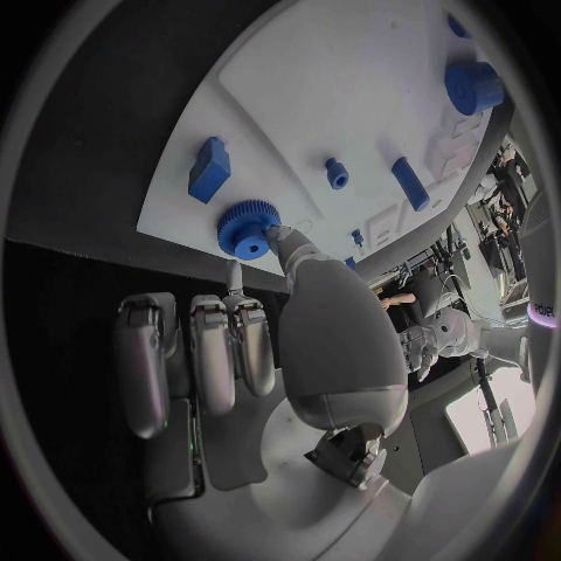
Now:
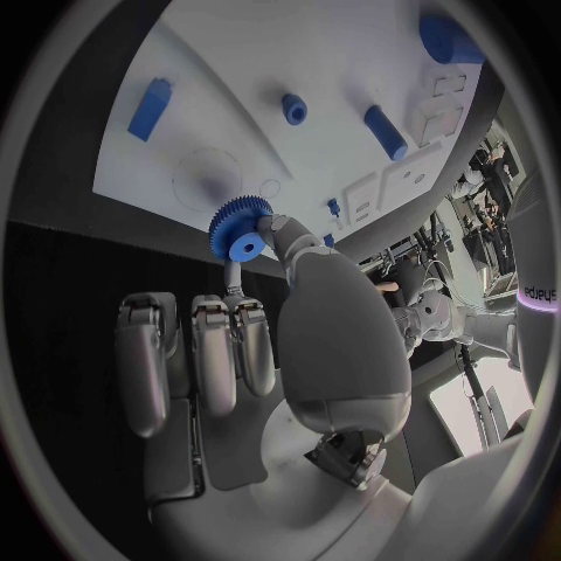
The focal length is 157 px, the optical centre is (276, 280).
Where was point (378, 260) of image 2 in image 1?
[394, 271]
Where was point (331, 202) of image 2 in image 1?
[355, 233]
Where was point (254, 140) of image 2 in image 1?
[293, 190]
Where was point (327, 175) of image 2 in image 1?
[354, 212]
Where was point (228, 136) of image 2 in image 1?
[271, 187]
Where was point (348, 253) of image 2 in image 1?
[367, 270]
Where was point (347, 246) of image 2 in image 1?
[366, 264]
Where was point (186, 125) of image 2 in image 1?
[234, 178]
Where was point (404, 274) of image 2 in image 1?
[421, 285]
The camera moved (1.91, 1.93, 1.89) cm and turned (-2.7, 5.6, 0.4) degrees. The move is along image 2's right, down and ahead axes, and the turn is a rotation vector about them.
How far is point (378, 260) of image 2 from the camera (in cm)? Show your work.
Match in image 1: (394, 271)
Lens distortion: too large to triangulate
Depth ~ 158.8 cm
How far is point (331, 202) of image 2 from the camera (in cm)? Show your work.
Match in image 1: (355, 233)
Lens distortion: too large to triangulate
Depth ~ 19.9 cm
